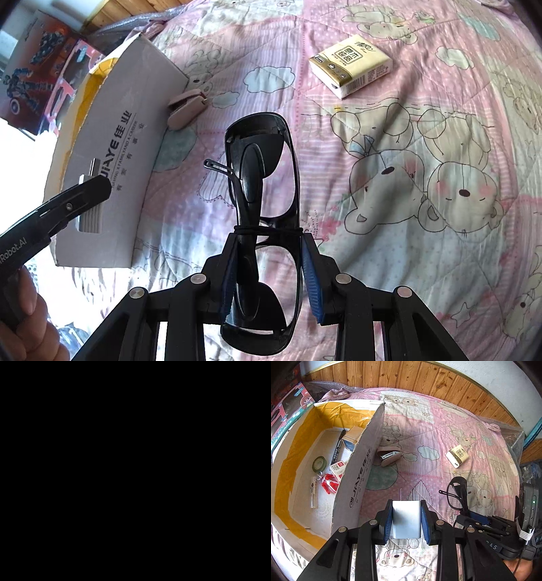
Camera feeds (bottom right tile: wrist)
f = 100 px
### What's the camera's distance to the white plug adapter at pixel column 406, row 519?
about 10.5 cm

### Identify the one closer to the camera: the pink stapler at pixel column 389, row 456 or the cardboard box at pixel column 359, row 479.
the cardboard box

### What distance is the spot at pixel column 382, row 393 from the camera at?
about 39.1 cm

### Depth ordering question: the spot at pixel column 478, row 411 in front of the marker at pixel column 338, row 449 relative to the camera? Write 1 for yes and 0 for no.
0

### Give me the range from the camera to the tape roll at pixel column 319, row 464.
about 21.0 cm

